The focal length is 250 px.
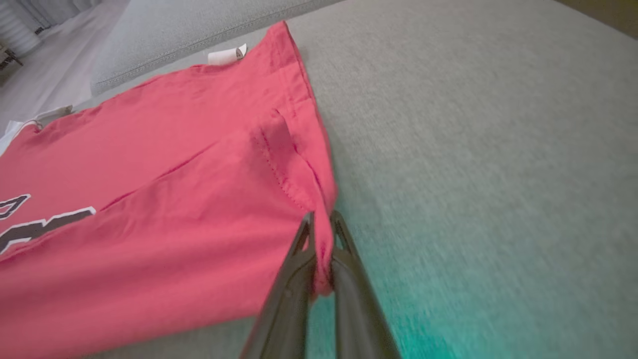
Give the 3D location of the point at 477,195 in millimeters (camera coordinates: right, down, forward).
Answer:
(76, -2, 118)

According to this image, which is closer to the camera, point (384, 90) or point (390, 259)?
point (390, 259)

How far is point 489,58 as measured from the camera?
0.17m

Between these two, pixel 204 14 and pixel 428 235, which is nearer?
pixel 428 235

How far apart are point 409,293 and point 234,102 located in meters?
0.17

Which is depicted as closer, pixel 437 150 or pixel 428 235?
pixel 428 235

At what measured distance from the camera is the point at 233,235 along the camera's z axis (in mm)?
114

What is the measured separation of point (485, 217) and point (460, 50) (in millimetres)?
140

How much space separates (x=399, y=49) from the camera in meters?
0.19

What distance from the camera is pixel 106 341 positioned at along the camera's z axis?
106mm

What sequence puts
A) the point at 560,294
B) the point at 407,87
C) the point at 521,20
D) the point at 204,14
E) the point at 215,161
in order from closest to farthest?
1. the point at 560,294
2. the point at 215,161
3. the point at 407,87
4. the point at 521,20
5. the point at 204,14

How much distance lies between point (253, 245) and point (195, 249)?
0.03 meters

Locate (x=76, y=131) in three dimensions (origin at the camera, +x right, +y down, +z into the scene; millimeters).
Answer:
(-216, -60, 210)

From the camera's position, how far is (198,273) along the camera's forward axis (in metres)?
0.11

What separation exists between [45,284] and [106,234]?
0.113ft

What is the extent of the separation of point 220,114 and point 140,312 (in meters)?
0.13

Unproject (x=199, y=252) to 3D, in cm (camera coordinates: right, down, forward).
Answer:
(-5.6, 2.5, 11.4)

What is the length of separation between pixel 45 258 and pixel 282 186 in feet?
0.45

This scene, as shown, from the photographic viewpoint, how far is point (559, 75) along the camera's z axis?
0.15m

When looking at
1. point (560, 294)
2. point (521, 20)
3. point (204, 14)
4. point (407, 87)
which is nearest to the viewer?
point (560, 294)

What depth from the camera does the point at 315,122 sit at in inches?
5.51

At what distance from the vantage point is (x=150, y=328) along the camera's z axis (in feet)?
0.35

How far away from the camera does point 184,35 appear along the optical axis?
0.40 meters
